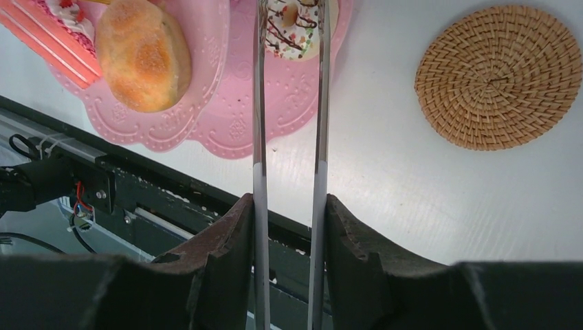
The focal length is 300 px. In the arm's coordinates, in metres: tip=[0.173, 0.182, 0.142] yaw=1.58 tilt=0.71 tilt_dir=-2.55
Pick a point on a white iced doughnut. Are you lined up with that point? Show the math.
White iced doughnut: at (292, 39)
Going straight down, the gripper lands at: (356, 140)
Error right in the picture ≈ -0.047 m
Error up in the picture ≈ 0.083 m
Picture right, in the arm's axes = (cos(yaw), sin(yaw)) = (cos(1.58), sin(1.58)) = (-0.009, 1.000)
Picture up, in the arm's axes = (-sin(yaw), cos(yaw)) = (-1.000, -0.009)
Move = error right × picture right + error up × picture up = -0.047 × (-0.009, 1.000) + 0.083 × (-1.000, -0.009) = (-0.083, -0.048) m
Goal = tip + move = (0.173, 0.182) + (-0.083, -0.048) = (0.090, 0.134) m
Length of the move = √((-0.083)² + (-0.048)²) = 0.096 m
Lined up (within 0.02 m)? 0.096 ≥ 0.02, so no
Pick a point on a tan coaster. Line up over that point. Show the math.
Tan coaster: at (498, 77)
Going straight down, the gripper lands at: (356, 140)
Error right in the picture ≈ 0.099 m
Error up in the picture ≈ 0.057 m
Picture right, in the arm's axes = (cos(yaw), sin(yaw)) = (cos(1.58), sin(1.58)) = (-0.009, 1.000)
Picture up, in the arm's axes = (-sin(yaw), cos(yaw)) = (-1.000, -0.009)
Move = error right × picture right + error up × picture up = 0.099 × (-0.009, 1.000) + 0.057 × (-1.000, -0.009) = (-0.058, 0.098) m
Goal = tip + move = (0.173, 0.182) + (-0.058, 0.098) = (0.115, 0.280) m
Length of the move = √((-0.058)² + 0.098²) = 0.114 m
Lined up to begin with (within 0.02 m)? 0.114 ≥ 0.02, so no
